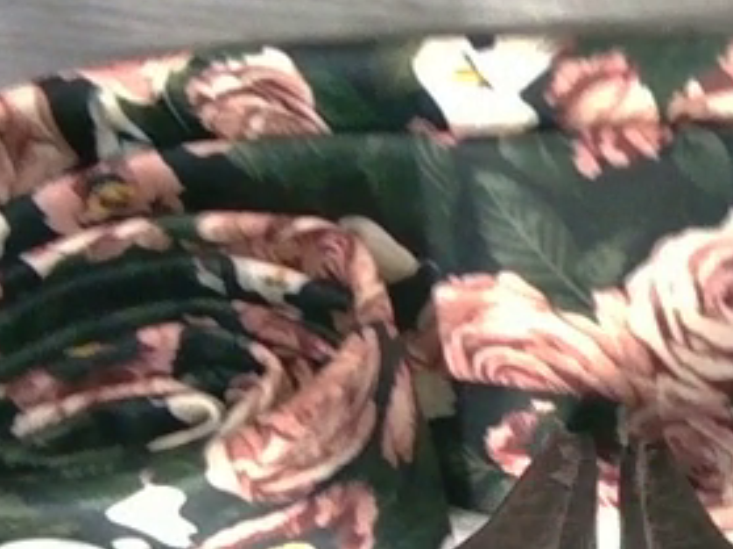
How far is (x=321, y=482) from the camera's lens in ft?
0.402

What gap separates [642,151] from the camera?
0.372ft

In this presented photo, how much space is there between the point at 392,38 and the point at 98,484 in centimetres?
5.7

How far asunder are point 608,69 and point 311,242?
1.68 inches

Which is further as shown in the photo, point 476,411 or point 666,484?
point 476,411

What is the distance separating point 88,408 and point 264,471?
3.4 centimetres

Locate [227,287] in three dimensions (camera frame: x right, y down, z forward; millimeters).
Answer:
(-16, 2, 144)

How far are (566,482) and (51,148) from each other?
76 mm

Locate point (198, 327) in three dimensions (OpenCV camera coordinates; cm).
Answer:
(-1.9, 0.6, 14.4)

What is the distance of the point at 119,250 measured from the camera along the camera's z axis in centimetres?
14.6

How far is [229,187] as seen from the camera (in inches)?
5.67

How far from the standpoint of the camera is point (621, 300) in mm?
122

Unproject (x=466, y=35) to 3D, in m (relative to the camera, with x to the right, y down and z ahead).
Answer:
(0.011, -0.026, 0.127)

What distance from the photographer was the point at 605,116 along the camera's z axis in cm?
11.7

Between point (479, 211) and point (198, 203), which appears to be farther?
point (198, 203)

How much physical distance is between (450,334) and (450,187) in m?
0.019

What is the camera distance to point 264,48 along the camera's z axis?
0.140 m

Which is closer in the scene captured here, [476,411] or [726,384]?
[726,384]

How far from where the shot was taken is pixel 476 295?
5.20 inches

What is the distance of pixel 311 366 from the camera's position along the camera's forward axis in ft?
0.461
